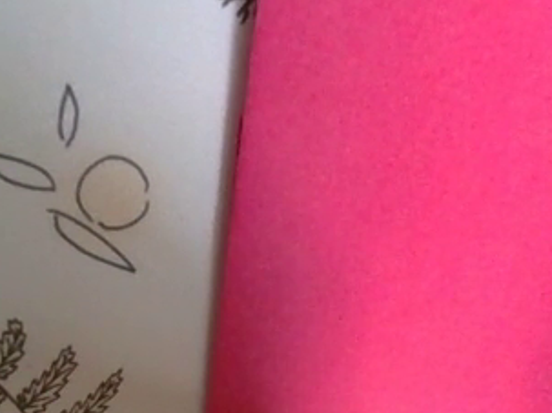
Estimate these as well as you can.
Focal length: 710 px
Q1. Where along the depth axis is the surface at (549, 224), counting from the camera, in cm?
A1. 11

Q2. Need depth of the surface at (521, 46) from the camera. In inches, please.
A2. 4

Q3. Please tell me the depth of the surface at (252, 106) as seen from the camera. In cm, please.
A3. 7

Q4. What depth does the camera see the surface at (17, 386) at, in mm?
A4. 67

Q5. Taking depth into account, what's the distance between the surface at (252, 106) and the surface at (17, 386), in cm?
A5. 4

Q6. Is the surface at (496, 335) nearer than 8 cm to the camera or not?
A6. No.

